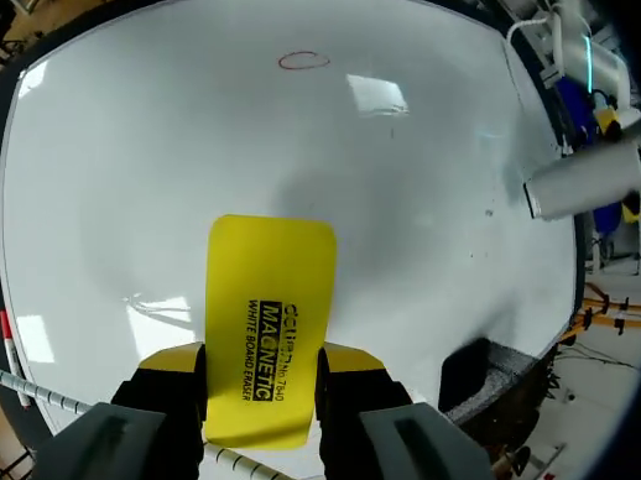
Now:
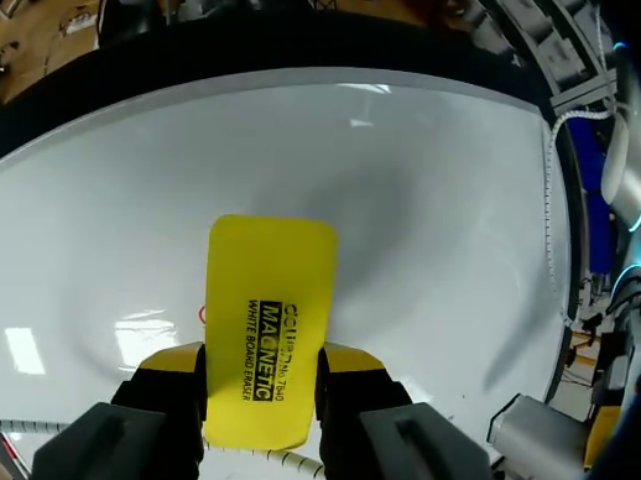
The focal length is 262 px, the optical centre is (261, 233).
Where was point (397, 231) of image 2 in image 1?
[393, 47]
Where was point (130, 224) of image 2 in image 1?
[232, 29]
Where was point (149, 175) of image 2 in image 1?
[244, 12]
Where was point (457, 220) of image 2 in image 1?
[433, 55]
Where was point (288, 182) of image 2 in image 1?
[325, 18]
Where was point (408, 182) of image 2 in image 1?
[394, 30]
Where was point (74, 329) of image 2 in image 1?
[169, 87]
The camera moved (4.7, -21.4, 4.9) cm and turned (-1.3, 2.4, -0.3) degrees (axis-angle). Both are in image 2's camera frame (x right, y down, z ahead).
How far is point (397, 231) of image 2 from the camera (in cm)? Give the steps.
In image 1: (393, 47)
Lens distortion: too large to triangulate
Depth by eye ≈ 16.3 cm
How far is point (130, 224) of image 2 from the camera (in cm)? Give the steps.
In image 1: (232, 29)
Lens distortion: too large to triangulate
Depth by eye ≈ 15.5 cm
